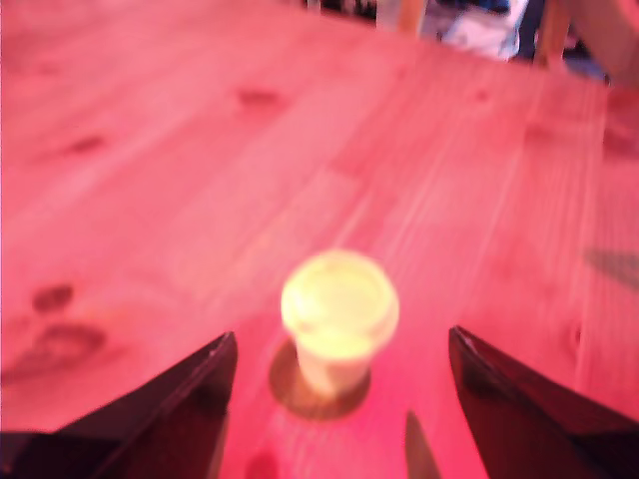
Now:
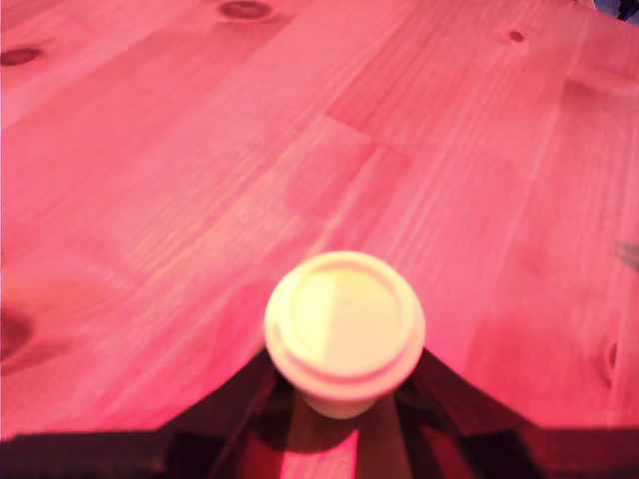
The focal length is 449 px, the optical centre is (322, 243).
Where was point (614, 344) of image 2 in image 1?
[578, 327]
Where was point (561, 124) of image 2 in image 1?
[524, 161]
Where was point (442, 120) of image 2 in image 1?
[422, 165]
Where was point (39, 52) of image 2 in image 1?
[102, 140]
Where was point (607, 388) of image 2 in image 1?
[573, 363]
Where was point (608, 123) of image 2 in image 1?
[565, 157]
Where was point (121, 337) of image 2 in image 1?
[174, 340]
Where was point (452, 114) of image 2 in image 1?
[430, 160]
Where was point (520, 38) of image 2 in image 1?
[485, 98]
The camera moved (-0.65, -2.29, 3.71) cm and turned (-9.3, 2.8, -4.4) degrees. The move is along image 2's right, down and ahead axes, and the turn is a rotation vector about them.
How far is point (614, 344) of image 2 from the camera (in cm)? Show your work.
Same point in image 1: (578, 327)
Lens distortion: small
Corrected for the turn = (578, 327) rotated by (9.3, -2.8, 4.4) degrees = (541, 270)
Disparity in y = 270 − 344 = -74 px
Pixels from centre = 270 − 243 = 27 px
Depth = (focal length × move down − pixels from centre × move ahead) ÷ disparity = (449 × (-2.29) − 27 × 3.71) ÷ (-74) = (-1028.21 − 100.17) ÷ (-74) = -1128.38 ÷ (-74) = 15.2 cm
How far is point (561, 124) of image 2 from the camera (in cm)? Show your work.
Same point in image 1: (524, 161)
Lens distortion: small
Corrected for the turn = (524, 161) rotated by (9.3, -2.8, 4.4) degrees = (514, 101)
Disparity in x = 514 − 561 = -47 px
Pixels from centre = 514 − 322 = 192 px
Depth = (focal length × move right − pixels from centre × move ahead) ÷ disparity = (449 × (-0.65) − 192 × 3.71) ÷ (-47) = (-291.85 − 712.32) ÷ (-47) = -1004.17 ÷ (-47) = 21.4 cm
